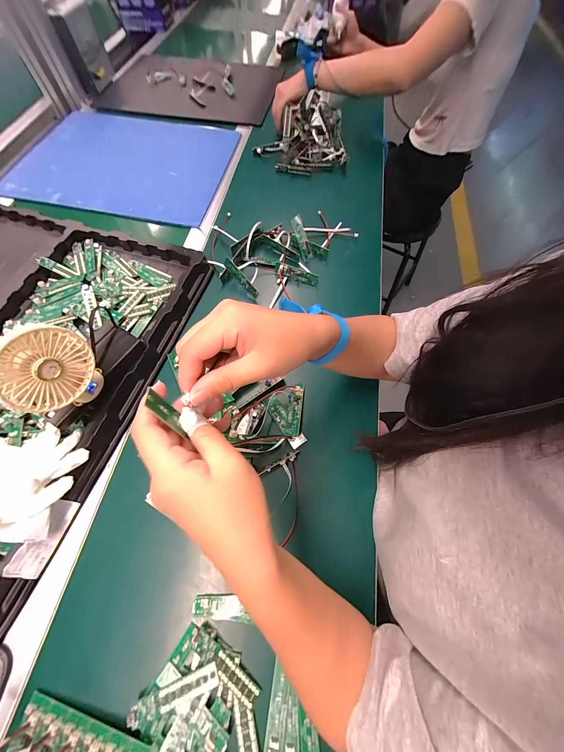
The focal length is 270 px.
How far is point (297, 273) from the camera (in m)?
0.484
